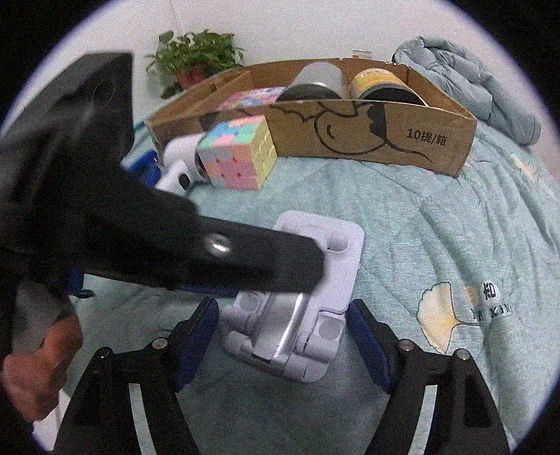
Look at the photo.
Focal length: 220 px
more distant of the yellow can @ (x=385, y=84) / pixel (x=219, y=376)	The yellow can @ (x=385, y=84)
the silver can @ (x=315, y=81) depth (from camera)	17 cm
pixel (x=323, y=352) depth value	9 cm
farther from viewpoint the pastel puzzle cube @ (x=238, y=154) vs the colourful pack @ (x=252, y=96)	The colourful pack
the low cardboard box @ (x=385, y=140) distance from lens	18 cm
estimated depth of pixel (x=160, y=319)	13 cm
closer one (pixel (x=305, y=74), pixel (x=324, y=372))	Pixel (x=324, y=372)
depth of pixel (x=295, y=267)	6 cm
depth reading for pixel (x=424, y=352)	6 cm
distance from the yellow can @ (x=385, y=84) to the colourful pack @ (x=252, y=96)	23 cm
